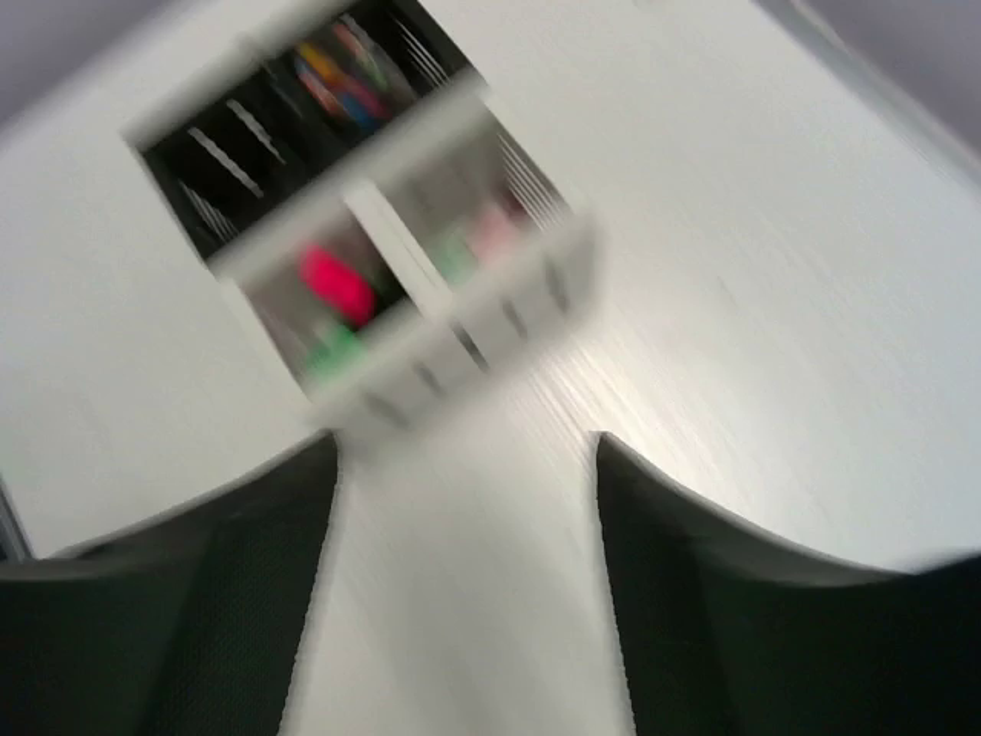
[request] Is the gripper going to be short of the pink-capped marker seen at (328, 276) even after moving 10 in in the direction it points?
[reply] no
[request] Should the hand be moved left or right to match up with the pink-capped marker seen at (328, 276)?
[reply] left
